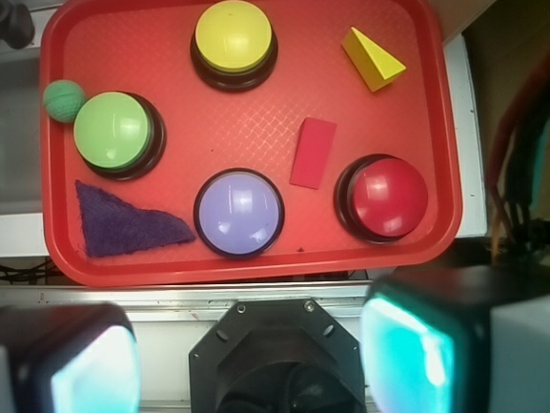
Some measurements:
In camera coordinates, the tray near column 248, row 121 has a depth of 329 mm.
Looking through the camera, the surface at column 440, row 157 is about 337 mm away.
The distance separating the tray near column 248, row 121 and the surface at column 258, row 196 is roughly 88 mm.
Relative to the camera, the surface at column 258, row 196 sits at a depth of 294 mm.
The range from the camera to the surface at column 310, row 27 is 336 mm.
